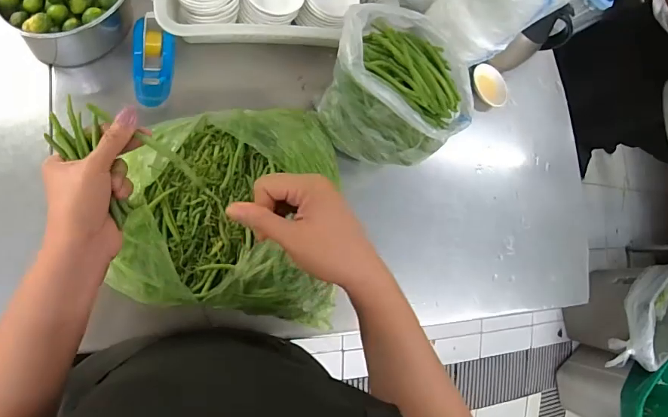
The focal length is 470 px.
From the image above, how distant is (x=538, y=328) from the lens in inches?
74.19

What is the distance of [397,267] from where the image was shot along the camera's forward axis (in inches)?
26.70

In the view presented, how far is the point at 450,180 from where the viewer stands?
0.72 metres

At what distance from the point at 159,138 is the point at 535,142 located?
0.65 m

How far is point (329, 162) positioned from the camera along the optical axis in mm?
571

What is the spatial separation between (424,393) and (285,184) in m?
0.21

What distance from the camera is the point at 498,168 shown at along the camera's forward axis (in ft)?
2.49

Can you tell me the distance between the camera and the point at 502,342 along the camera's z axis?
1.78m

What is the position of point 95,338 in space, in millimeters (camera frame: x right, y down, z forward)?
(-292, 160, 505)

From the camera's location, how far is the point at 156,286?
49.6 centimetres

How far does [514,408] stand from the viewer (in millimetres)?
1840

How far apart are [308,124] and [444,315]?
1.118 feet

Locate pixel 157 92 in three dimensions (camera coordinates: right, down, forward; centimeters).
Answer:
(-20.2, -14.6, 52.2)

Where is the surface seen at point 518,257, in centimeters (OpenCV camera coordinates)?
(31.9, 6.6, 74.1)

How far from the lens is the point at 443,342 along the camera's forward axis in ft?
5.70
